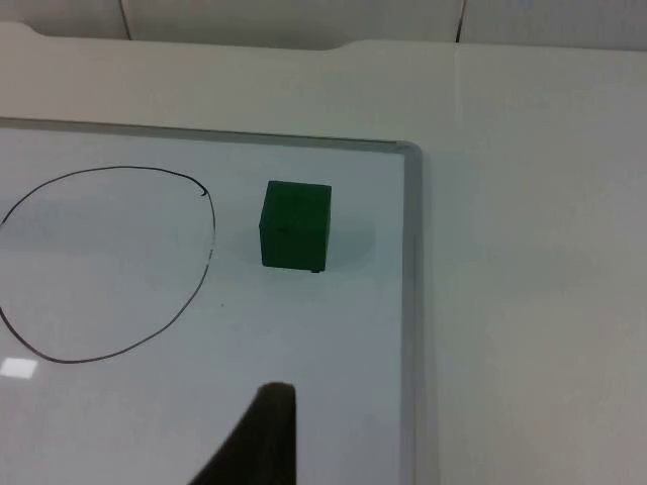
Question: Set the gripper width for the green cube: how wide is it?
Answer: roughly 50 mm

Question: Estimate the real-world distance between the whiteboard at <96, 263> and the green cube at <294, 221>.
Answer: roughly 166 mm

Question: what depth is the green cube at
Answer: roughly 450 mm

